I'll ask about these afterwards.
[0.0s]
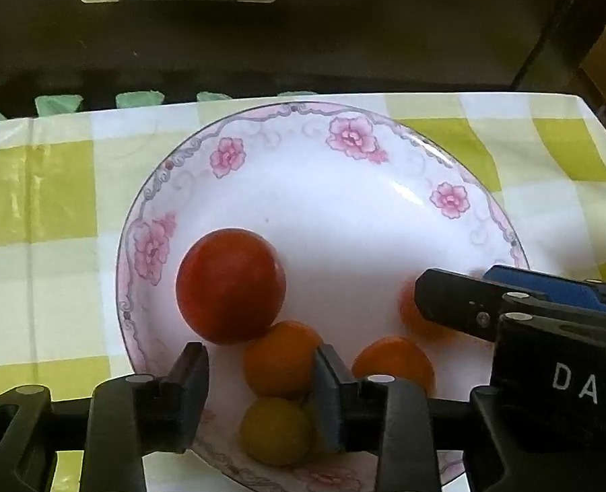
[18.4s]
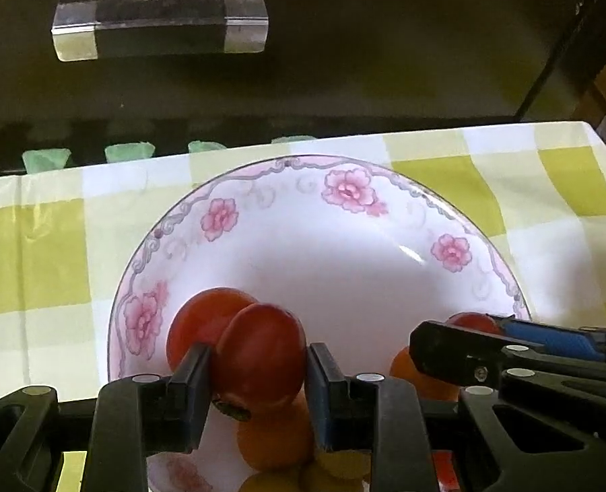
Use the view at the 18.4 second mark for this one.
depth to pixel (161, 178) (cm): 25.0
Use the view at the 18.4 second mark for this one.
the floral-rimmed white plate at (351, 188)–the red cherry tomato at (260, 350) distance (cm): 12.0
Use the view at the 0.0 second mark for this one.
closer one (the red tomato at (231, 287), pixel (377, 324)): red tomato at (231, 287)
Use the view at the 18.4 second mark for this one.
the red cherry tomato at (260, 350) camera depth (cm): 14.3
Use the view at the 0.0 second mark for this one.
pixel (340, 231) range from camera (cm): 24.2
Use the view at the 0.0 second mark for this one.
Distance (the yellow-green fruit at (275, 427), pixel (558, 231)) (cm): 21.4
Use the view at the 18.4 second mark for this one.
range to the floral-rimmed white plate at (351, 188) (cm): 24.2
